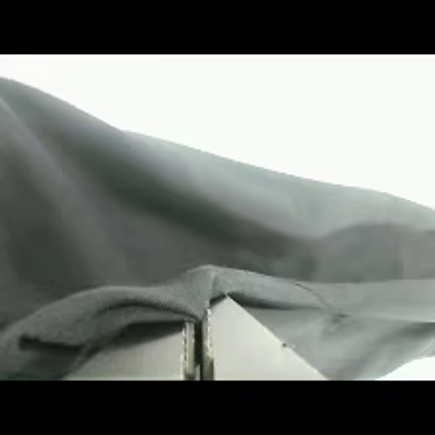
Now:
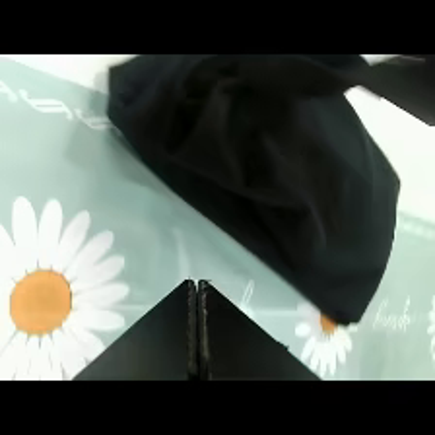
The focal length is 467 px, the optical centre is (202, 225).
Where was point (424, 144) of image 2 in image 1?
out of view
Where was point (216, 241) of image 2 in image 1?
out of view
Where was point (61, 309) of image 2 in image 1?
out of view
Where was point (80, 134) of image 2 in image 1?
out of view
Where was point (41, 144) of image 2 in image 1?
out of view
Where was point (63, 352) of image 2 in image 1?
out of view
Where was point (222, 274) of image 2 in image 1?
out of view
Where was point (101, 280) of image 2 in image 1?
out of view
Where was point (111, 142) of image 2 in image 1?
out of view
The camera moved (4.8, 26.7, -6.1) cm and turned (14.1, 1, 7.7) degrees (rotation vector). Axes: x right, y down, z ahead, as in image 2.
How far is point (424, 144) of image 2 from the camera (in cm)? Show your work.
Match in image 1: out of view, so can't triangulate
Estimated depth ≈ 63.2 cm
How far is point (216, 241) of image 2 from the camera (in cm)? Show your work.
Match in image 1: out of view, so can't triangulate
Estimated depth ≈ 37.4 cm
